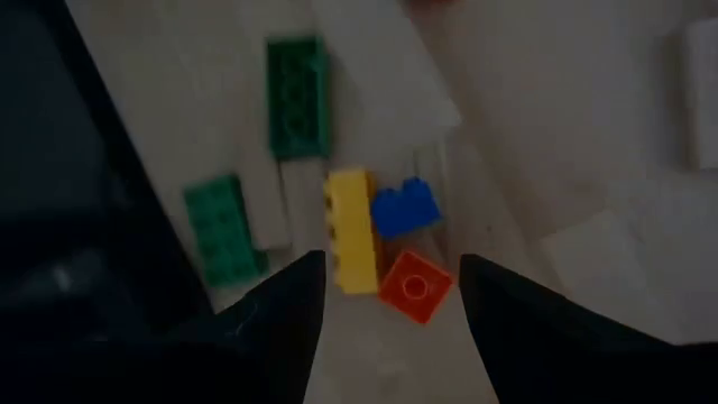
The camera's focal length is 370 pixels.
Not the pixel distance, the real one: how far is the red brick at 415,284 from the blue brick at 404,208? 4.3 cm
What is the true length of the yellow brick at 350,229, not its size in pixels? 6.6 cm
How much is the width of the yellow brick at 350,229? 2.4 cm
